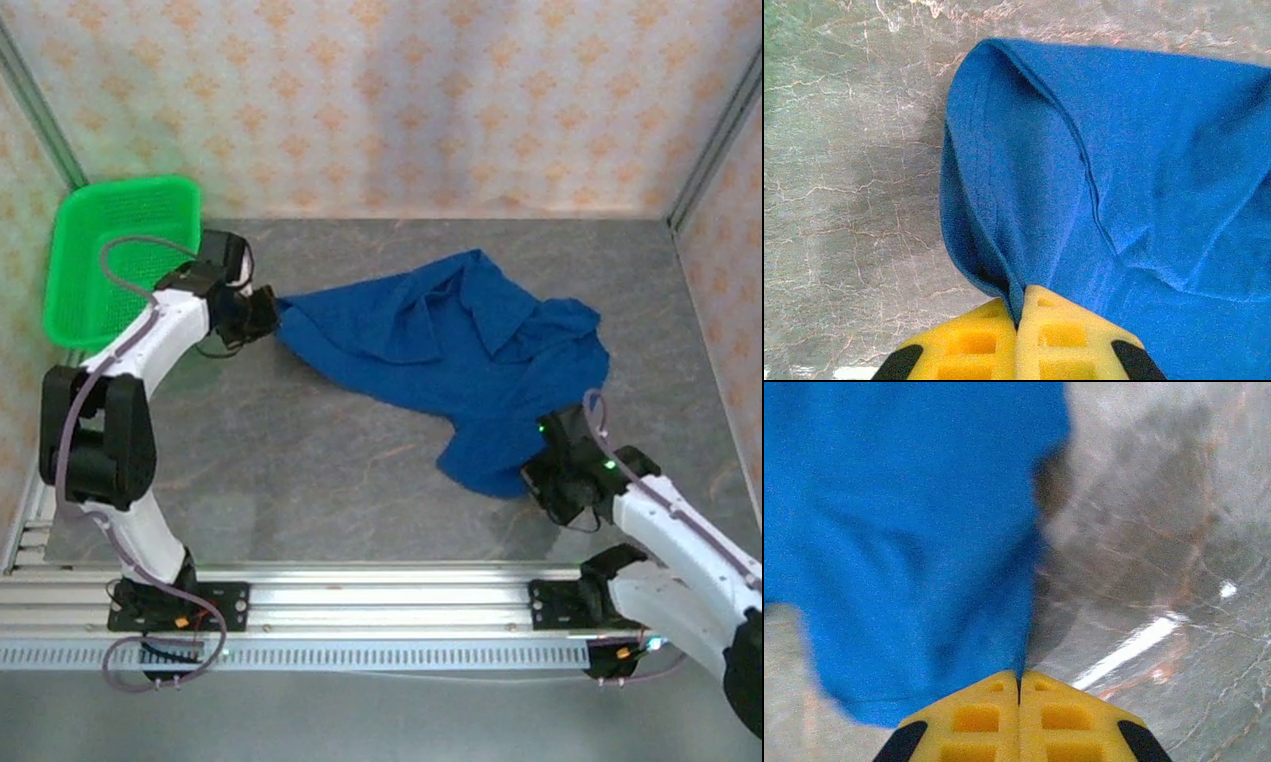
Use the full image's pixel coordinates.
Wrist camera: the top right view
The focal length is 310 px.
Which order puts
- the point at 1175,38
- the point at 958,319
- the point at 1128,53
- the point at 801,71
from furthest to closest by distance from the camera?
1. the point at 1175,38
2. the point at 1128,53
3. the point at 801,71
4. the point at 958,319

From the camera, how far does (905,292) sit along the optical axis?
0.590 ft

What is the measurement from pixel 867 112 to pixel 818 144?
0.03 m

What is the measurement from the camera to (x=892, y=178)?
0.17 metres

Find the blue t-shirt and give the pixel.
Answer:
(1121, 174)

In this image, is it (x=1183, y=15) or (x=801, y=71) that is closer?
(x=801, y=71)

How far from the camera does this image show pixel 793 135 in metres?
0.15

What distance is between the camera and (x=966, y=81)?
17.9 centimetres

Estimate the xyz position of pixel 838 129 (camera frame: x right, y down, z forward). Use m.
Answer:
(-0.091, -0.032, 0.160)

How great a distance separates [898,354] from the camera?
61mm

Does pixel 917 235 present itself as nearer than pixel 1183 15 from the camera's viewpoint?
Yes

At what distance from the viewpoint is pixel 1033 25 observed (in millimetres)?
196

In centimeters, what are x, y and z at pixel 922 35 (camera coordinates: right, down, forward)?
(-5.1, -8.6, 17.2)

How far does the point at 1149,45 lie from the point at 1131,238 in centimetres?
14.8

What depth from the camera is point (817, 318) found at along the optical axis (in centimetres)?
16.3

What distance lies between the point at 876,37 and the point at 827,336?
0.532ft

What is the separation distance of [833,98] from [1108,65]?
6.59 inches

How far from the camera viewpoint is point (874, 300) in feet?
0.57
